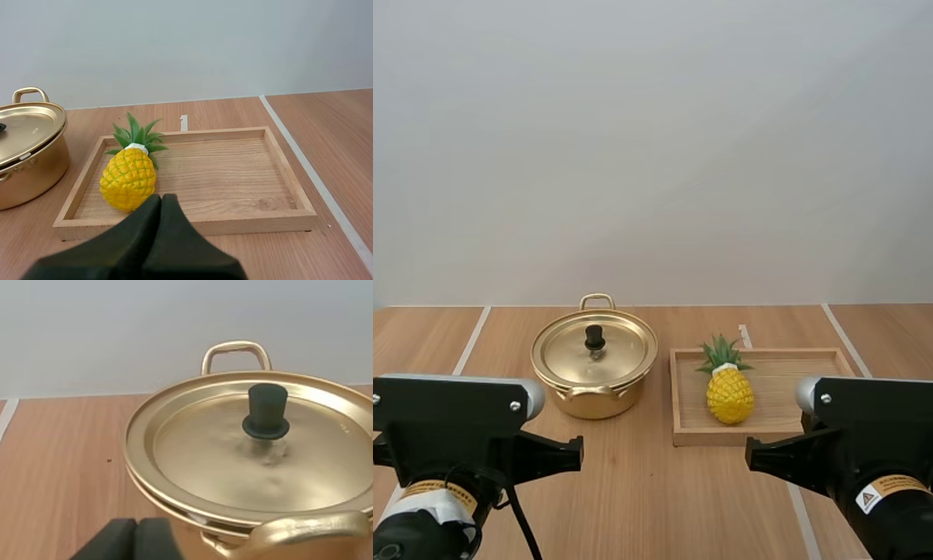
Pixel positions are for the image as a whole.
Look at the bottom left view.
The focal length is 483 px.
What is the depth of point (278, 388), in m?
0.28
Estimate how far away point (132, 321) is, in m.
0.45
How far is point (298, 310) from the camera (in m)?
0.46
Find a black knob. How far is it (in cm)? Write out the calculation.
Position in the image: (266, 411)
Edges: (266, 384), (266, 439)
Apparent span = 439 - 384 = 55 px
Real span: about 3.2 cm
Depth = focal length * real span / apparent span = 483 * 3.2 / 55 = 28.1 cm
